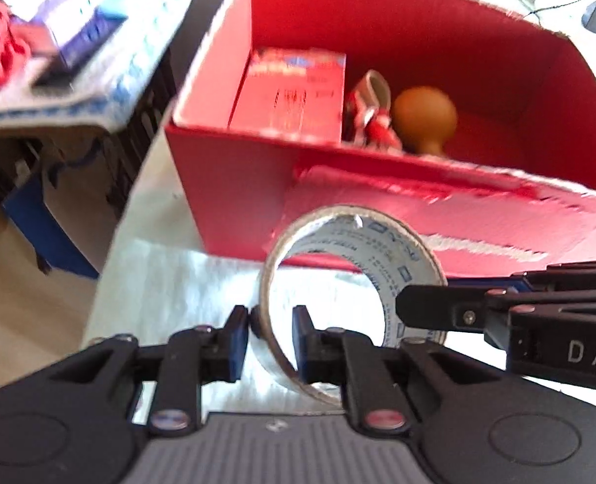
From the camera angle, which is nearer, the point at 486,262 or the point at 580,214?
the point at 580,214

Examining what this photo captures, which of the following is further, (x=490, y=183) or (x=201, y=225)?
(x=201, y=225)

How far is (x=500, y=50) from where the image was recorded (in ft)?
0.877

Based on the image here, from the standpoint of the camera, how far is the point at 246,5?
242mm

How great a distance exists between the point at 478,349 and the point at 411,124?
0.596 ft

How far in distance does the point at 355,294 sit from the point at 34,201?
0.803 meters

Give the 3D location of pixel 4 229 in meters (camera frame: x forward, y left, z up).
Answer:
(1.050, 1.090, 0.032)

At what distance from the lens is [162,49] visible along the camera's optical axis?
409 mm

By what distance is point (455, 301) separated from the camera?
0.132m

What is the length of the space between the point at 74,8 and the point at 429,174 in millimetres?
514

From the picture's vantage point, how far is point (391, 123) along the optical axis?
0.938ft

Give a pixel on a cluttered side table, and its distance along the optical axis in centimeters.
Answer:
(38, 94), 34.2 centimeters

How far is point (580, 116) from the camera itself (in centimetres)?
23.1

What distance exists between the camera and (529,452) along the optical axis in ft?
0.156

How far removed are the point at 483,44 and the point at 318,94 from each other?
16.5 cm

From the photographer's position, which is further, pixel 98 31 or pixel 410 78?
pixel 98 31

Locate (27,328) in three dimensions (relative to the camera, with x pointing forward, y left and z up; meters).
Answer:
(0.909, 0.849, -0.287)

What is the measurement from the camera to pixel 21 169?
27.55 inches
